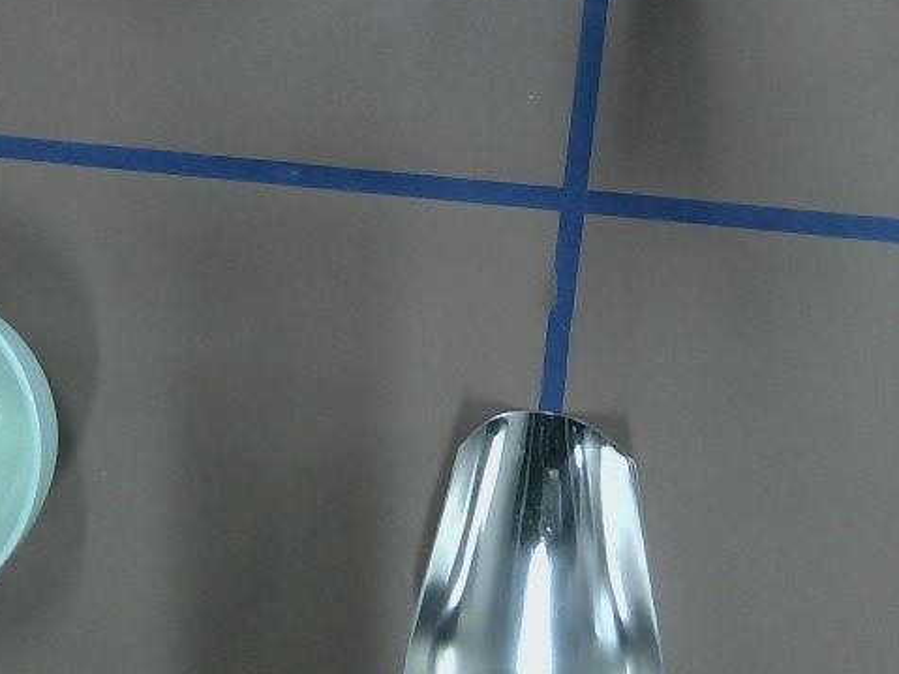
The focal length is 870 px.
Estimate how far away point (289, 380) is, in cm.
37.2
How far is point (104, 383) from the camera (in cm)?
37.7
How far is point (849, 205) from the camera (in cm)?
35.7
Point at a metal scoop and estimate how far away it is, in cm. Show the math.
Position in the image: (533, 654)
Edge pixels: (425, 582), (648, 582)
Apparent size = 648 − 425 = 223 px
Real size ≈ 8.9 cm
Distance from the camera = focal length × real size ÷ apparent size = 870 × 8.9 ÷ 223 = 34.7 cm
